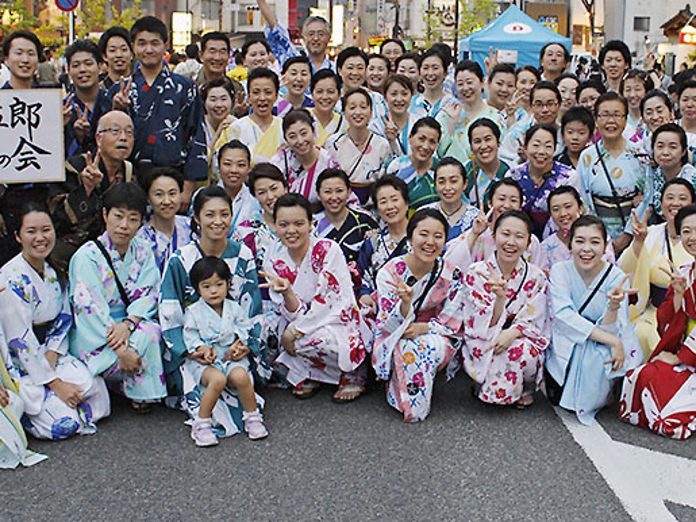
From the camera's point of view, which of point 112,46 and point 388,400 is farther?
point 112,46

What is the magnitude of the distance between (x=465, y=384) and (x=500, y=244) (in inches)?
38.4

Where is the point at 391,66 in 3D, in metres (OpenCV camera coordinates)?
(0.42, -1.87, 8.76)

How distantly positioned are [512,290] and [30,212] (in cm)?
264

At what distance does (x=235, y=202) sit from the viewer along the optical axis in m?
5.82

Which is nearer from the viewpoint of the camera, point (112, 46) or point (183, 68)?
point (112, 46)

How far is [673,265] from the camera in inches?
208

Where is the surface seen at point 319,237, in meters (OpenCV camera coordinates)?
(-0.17, -0.14, 5.56)

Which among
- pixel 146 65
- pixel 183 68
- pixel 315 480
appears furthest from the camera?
pixel 183 68

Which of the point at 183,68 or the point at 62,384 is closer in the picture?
the point at 62,384

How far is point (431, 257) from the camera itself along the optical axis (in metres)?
5.18

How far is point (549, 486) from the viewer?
13.6ft

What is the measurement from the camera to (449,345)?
5.18 m

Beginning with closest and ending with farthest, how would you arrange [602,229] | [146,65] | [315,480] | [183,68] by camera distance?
[315,480]
[602,229]
[146,65]
[183,68]

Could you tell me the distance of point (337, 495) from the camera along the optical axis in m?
4.07

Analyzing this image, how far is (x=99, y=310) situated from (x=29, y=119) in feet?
3.65

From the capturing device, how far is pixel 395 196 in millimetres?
5487

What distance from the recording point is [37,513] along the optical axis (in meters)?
3.91

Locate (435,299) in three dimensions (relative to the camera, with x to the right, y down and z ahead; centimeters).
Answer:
(51, 22, 531)

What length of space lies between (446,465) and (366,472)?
0.38 m

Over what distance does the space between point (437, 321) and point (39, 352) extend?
2171 mm

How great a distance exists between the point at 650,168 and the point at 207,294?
3189mm

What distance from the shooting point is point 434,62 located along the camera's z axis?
24.9 ft
